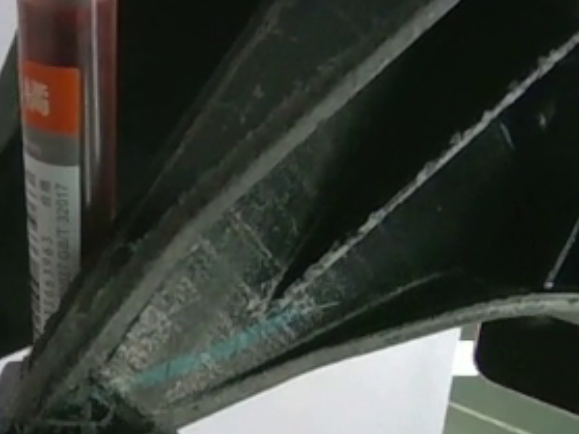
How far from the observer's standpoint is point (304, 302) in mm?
119

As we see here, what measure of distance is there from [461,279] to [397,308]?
0.013 meters

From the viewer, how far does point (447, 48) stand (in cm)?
11.9

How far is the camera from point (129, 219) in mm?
100

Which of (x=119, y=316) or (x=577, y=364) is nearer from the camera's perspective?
(x=119, y=316)

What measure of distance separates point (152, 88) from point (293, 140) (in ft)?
0.129

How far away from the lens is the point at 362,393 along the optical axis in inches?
33.75

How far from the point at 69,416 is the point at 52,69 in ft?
0.132

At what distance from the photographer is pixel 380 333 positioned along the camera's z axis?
0.419 ft

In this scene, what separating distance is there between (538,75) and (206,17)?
4.7 centimetres

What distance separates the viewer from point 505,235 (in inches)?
5.67

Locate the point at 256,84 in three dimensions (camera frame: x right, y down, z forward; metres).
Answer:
(-0.004, -0.014, 0.101)

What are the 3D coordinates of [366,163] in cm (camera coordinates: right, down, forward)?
(0.9, -0.7, 11.9)

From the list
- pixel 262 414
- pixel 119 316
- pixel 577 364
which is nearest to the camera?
pixel 119 316

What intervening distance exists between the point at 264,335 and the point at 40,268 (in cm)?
3.2

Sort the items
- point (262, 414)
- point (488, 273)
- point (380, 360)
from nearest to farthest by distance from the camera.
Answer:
point (488, 273), point (262, 414), point (380, 360)

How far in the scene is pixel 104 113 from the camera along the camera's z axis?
0.290 ft

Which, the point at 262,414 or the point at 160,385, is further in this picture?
the point at 262,414

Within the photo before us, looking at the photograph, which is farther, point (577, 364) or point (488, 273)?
point (577, 364)

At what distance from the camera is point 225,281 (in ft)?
0.353

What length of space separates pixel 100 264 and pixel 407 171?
4.1cm

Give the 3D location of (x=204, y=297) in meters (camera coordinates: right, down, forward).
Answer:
(-0.010, 0.010, 0.106)

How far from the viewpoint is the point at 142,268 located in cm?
9.8
